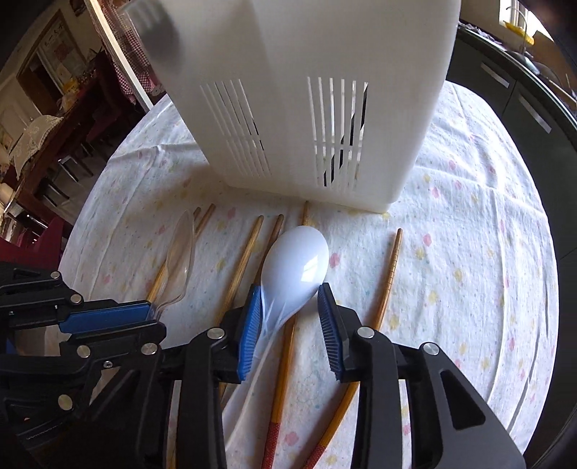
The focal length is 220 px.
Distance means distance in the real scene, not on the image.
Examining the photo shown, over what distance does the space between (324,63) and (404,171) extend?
0.221 feet

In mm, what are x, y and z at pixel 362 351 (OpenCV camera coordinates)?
(28, 42, 72)

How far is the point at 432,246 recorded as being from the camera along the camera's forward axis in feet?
0.422

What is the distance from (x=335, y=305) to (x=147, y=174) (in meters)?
0.233

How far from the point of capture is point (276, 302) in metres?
0.115

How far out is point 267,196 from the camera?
0.164 m

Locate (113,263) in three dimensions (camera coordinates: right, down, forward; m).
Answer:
(-0.166, 0.024, 0.165)

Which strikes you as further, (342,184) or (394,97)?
(342,184)

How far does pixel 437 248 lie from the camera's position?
0.127 metres

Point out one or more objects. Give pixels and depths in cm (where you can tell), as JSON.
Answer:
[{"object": "chopsticks", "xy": [388, 285], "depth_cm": 12.1}, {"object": "dark table", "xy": [54, 144]}, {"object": "white spoon", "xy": [295, 266], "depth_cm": 11.9}]

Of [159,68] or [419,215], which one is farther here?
[419,215]

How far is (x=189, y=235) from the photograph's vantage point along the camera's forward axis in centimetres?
16.2

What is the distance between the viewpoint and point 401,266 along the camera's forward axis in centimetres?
12.8

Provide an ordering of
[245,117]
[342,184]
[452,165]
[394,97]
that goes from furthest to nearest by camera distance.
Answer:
[452,165] > [342,184] > [245,117] > [394,97]

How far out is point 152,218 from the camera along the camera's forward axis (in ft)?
0.584

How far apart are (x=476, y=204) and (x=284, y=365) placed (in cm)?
19.0

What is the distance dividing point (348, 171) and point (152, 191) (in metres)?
0.190

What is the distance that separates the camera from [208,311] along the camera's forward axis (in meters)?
0.135
